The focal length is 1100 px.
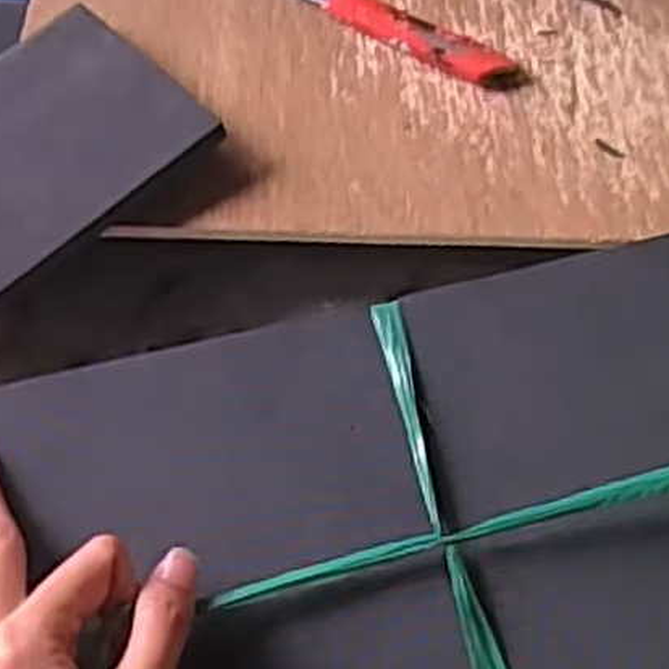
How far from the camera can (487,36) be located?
2.352ft

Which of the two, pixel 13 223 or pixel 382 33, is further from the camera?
pixel 382 33

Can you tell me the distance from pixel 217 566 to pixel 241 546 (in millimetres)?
10

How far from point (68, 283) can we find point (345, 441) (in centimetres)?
36.0

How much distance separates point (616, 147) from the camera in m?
0.669

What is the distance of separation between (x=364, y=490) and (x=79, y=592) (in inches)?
4.00

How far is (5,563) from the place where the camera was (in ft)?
1.130

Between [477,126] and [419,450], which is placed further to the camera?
[477,126]

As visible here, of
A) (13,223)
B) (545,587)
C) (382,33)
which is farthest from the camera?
(382,33)

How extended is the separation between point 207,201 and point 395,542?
0.336 metres

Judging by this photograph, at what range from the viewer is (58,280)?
695mm

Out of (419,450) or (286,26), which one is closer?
(419,450)

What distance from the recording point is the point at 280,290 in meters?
0.700

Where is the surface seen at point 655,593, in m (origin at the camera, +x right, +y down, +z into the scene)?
(0.102, 0.082, 0.352)

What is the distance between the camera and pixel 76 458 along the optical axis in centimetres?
37.7

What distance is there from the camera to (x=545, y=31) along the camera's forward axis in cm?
72.0

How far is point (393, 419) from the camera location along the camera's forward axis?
38.5cm

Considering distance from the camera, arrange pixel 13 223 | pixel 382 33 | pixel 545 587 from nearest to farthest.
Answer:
pixel 545 587
pixel 13 223
pixel 382 33

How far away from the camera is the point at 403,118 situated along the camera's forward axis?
686 mm

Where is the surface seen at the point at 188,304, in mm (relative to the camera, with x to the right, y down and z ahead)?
(-92, -19, 691)

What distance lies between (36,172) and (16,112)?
0.152ft

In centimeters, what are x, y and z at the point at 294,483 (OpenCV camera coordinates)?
(-1.4, 5.1, 37.8)

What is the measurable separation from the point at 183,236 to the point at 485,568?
342 mm
